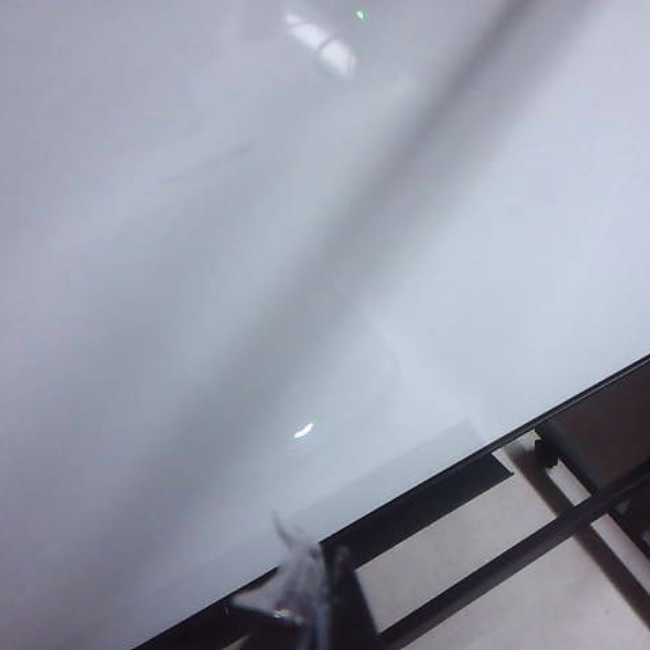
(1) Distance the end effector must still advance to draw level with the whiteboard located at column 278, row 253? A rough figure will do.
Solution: 24 cm
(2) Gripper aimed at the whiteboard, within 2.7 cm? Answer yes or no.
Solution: no
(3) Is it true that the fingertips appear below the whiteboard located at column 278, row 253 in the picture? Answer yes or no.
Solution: yes
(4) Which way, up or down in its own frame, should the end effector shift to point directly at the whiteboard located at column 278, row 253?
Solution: down
